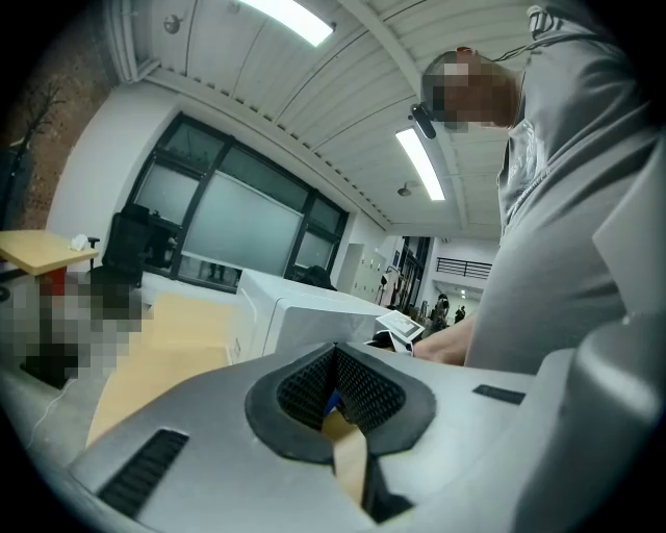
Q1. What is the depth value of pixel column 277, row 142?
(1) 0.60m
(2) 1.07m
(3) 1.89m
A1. (3)

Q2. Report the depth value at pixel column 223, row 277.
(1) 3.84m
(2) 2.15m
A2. (2)

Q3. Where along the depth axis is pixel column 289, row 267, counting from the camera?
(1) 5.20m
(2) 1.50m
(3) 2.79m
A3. (3)

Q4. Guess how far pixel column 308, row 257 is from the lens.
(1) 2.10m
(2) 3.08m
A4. (2)

